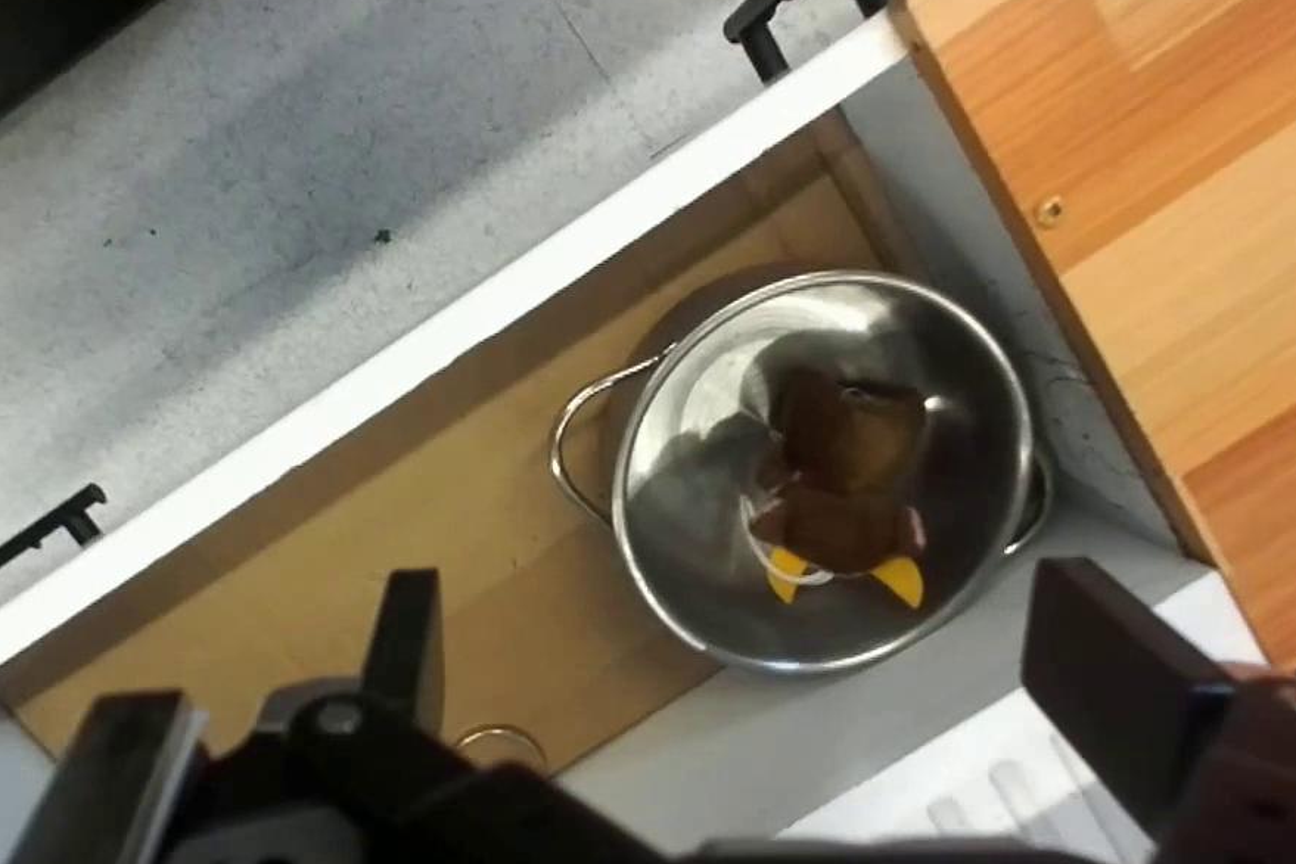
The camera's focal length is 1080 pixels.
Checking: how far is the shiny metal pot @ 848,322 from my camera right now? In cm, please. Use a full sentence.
In camera coordinates, the shiny metal pot @ 848,322 has a depth of 31.8 cm.
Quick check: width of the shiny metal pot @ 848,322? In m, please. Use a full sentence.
The true width of the shiny metal pot @ 848,322 is 0.119 m.
